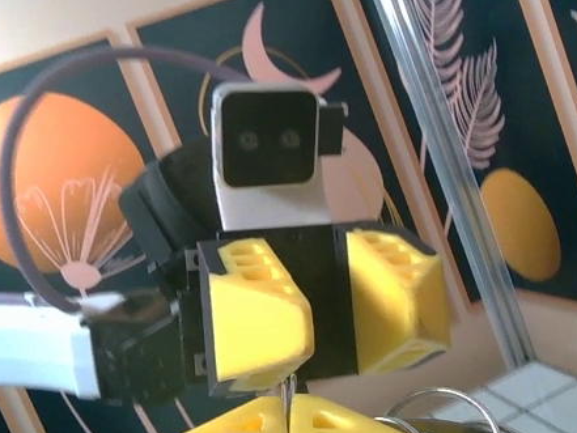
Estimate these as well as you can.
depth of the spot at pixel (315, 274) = 22.5 cm.
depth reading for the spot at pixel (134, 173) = 77.1 cm.
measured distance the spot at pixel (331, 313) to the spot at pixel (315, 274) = 1.9 cm.
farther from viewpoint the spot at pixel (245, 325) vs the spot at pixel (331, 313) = The spot at pixel (331, 313).
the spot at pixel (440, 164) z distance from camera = 86.4 cm.
